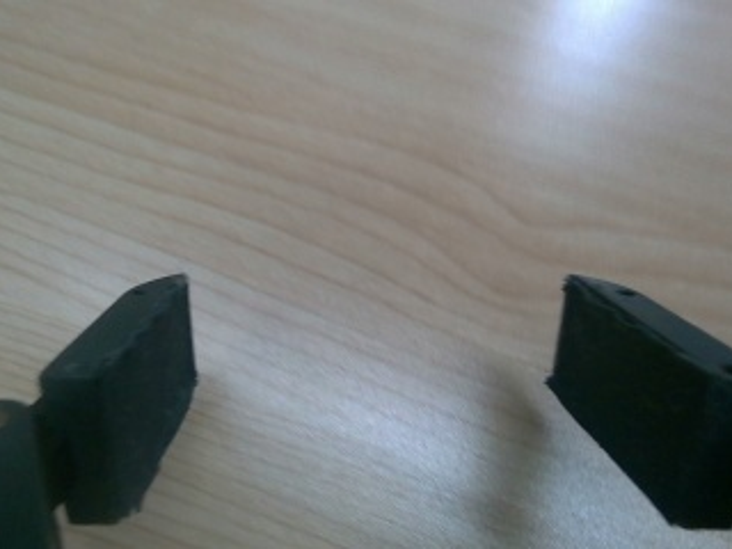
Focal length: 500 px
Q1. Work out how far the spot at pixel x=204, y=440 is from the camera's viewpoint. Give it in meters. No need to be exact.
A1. Approximately 0.10 m.

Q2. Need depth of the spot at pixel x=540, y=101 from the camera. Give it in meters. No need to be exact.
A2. It's 0.16 m away.

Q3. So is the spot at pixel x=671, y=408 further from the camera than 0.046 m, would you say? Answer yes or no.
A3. Yes

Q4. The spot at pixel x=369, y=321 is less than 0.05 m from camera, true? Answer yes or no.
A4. No

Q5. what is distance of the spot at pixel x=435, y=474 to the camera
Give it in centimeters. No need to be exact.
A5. Approximately 10 cm.

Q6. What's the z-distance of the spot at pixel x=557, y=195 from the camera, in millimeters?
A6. I'd say 144 mm.

